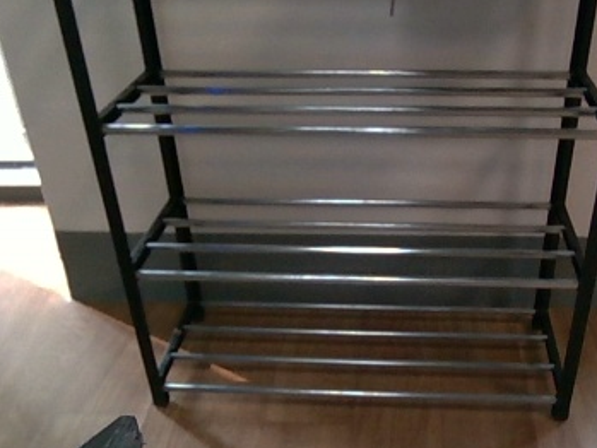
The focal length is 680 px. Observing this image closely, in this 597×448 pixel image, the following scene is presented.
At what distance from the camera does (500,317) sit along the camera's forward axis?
968 millimetres

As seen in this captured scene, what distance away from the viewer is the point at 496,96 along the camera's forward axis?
812mm

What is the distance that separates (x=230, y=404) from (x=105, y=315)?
0.964 feet

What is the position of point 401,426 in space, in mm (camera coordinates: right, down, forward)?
(122, 241, 786)

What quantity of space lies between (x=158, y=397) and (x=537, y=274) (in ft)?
1.783

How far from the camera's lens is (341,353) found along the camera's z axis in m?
0.920

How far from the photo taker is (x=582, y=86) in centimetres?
73.3

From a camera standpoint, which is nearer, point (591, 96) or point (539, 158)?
point (591, 96)

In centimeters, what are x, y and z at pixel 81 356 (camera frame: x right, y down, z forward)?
(-29.5, 18.2, 95.0)

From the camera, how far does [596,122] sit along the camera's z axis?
786 millimetres

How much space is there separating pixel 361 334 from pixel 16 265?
0.627 metres

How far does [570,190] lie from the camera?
2.961ft

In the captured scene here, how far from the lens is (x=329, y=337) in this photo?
3.118ft

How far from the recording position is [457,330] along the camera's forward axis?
0.947 meters

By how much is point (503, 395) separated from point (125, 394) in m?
0.473

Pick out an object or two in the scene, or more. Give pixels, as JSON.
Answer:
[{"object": "rack", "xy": [351, 127]}]
